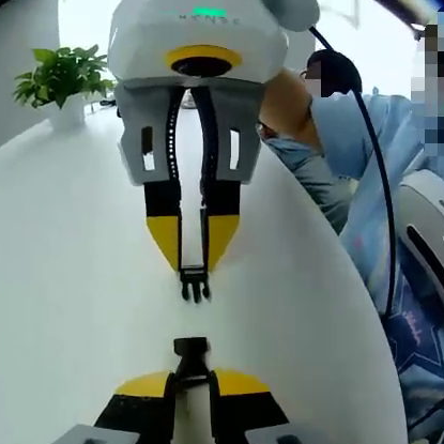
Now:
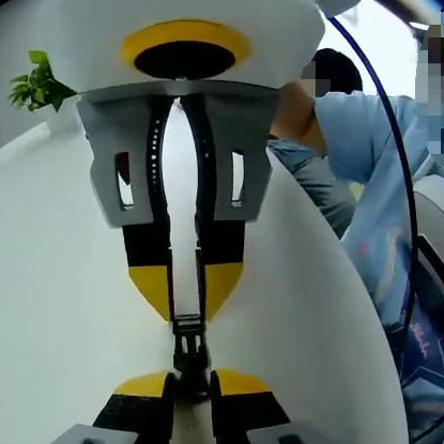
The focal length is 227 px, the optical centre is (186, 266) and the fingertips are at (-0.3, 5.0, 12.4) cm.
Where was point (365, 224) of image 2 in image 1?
[360, 218]
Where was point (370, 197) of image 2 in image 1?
[364, 192]
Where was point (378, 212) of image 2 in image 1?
[371, 206]
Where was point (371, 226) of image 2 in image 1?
[365, 220]
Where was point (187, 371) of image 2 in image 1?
[187, 356]
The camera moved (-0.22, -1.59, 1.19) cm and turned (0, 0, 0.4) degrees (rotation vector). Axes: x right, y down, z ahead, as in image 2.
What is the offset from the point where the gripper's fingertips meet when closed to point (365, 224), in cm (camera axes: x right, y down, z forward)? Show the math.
Same point in image 1: (360, 218)
Lens distortion: too large to triangulate
Estimated depth ≈ 20.1 cm
Right of the camera ≈ 21.0 cm
Down from the camera ≈ -5.0 cm
Offset = (right, down, depth) - fingertips = (21.0, -5.0, 20.1) - (-0.3, 5.0, 12.4) = (21.3, -10.0, 7.7) cm
Between the fingers? no
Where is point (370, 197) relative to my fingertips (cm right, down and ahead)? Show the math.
Same point in image 1: (364, 192)
Lens distortion: too large to triangulate
Estimated depth ≈ 19.5 cm
Right of the camera ≈ 22.1 cm
Down from the camera ≈ -8.3 cm
Offset = (right, down, depth) - fingertips = (22.1, -8.3, 19.5) - (-0.3, 5.0, 12.4) = (22.4, -13.3, 7.1) cm
Between the fingers? no
